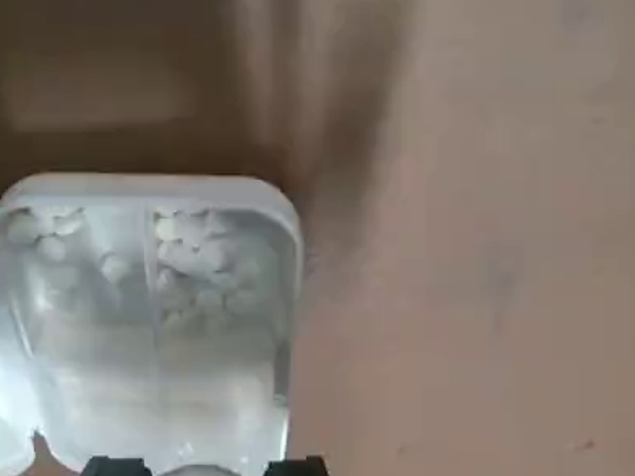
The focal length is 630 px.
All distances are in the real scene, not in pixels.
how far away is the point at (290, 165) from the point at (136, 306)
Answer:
5.4 cm.
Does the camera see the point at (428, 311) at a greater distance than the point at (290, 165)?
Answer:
Yep.
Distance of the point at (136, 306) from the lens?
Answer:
15.9 cm.
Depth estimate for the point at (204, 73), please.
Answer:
13.9 cm.
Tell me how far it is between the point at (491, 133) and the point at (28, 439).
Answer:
16.1 cm.
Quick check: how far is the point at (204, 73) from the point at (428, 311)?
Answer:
10.2 cm.
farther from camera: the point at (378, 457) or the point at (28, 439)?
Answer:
The point at (378, 457).
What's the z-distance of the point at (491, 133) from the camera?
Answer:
16.3 cm.
